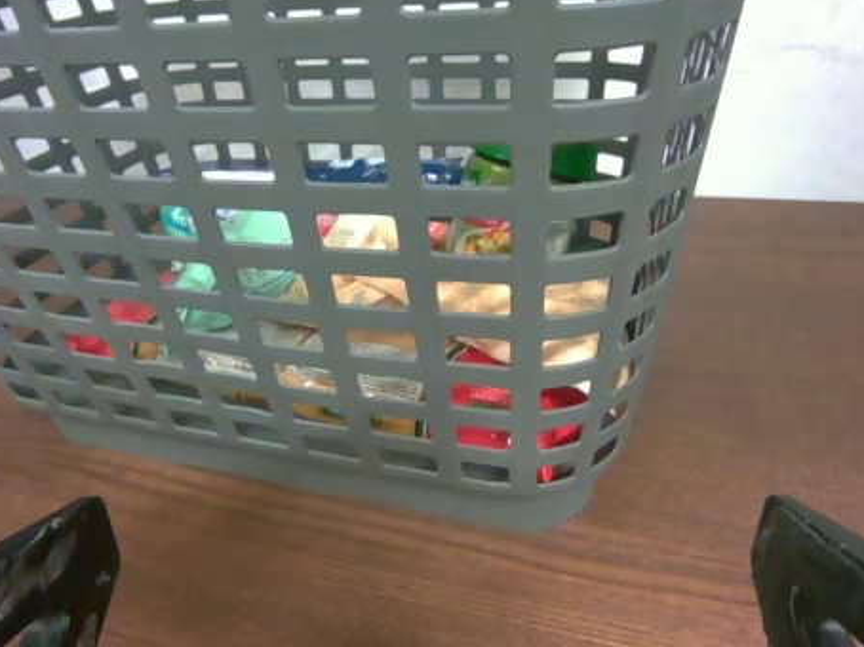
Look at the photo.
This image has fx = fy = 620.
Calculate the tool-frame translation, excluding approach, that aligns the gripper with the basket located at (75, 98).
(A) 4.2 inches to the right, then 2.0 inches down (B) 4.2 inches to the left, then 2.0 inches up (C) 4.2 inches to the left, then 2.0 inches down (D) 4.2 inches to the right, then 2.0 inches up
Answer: B
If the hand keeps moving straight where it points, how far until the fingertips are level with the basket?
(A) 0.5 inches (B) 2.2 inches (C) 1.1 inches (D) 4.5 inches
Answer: D
